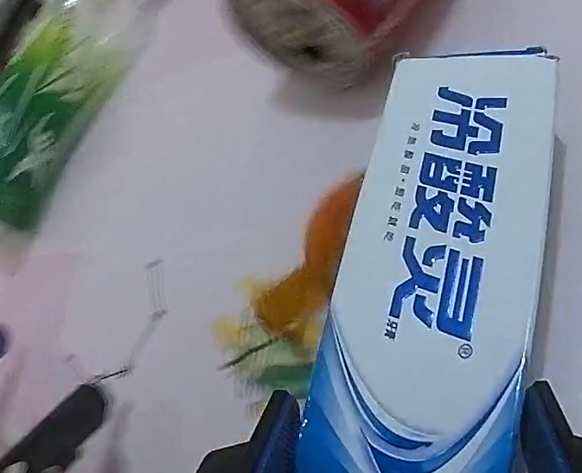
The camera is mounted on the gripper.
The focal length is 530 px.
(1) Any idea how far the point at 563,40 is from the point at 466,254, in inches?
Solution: About 4.1in
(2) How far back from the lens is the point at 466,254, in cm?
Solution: About 11.2cm
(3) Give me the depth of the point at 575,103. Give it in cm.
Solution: About 14.9cm
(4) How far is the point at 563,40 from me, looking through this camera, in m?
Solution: About 0.161m
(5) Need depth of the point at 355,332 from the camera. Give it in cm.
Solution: About 11.6cm
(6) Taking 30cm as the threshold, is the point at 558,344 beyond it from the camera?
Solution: Nope
